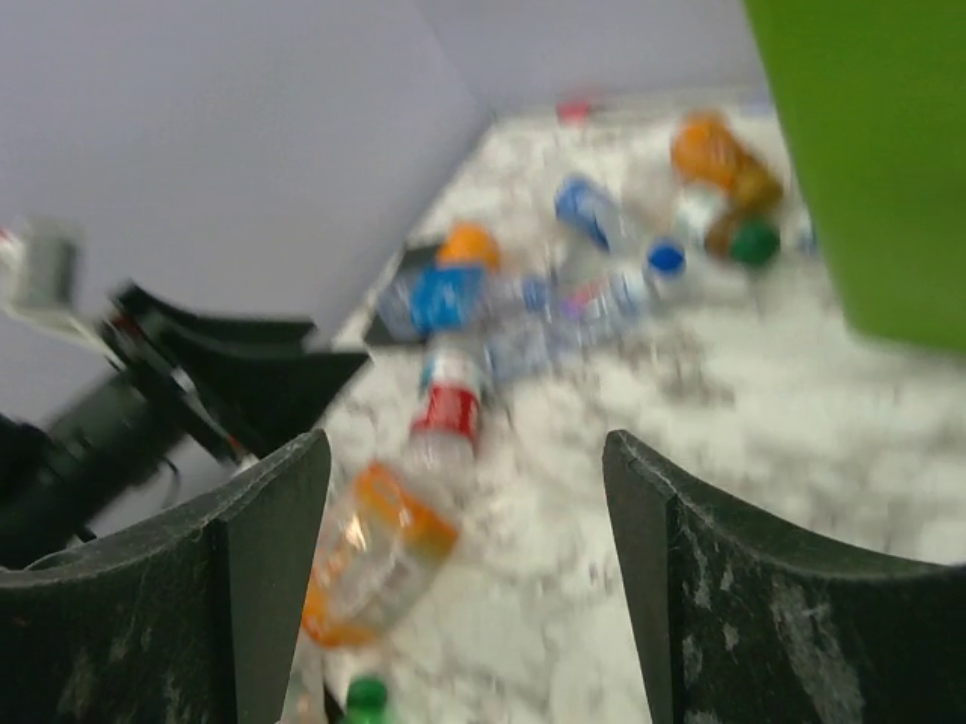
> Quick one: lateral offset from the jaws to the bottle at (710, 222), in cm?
Right: 19.9 centimeters.
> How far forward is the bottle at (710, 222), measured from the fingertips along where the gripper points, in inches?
13.4 inches.
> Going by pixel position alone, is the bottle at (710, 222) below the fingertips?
No.
